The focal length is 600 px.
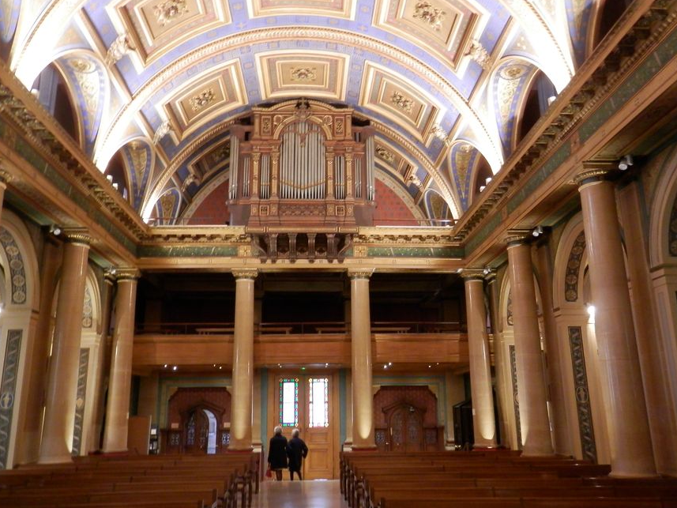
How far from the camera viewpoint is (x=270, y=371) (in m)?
19.3

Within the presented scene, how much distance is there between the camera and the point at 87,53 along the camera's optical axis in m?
11.9

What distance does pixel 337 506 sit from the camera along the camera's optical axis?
31.9 feet

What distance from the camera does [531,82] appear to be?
12.6m

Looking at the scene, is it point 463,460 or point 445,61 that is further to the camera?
point 445,61

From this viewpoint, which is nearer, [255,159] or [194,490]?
[194,490]

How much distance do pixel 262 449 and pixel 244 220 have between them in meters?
6.58

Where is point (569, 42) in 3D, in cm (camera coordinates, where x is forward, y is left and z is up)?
(1003, -387, 356)

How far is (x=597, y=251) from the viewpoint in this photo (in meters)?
9.40

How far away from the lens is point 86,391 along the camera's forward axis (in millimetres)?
15082

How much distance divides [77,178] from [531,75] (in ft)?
31.5

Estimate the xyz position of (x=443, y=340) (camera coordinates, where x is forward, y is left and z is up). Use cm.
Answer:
(1709, -300, -248)

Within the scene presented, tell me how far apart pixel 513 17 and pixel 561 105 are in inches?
106

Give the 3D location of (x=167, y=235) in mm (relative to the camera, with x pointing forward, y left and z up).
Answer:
(16212, 4655, 496)

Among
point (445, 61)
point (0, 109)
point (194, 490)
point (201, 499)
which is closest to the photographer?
point (201, 499)

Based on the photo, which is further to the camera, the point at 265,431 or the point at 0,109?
the point at 265,431

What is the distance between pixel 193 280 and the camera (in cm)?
2029

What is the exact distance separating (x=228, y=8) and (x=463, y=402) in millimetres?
13348

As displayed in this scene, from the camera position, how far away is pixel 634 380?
886cm

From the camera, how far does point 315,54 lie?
1542cm

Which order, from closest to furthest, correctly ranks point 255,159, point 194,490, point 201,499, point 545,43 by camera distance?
point 201,499 < point 194,490 < point 545,43 < point 255,159

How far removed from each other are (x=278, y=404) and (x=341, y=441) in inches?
90.8

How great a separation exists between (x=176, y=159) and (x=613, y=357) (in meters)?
12.7
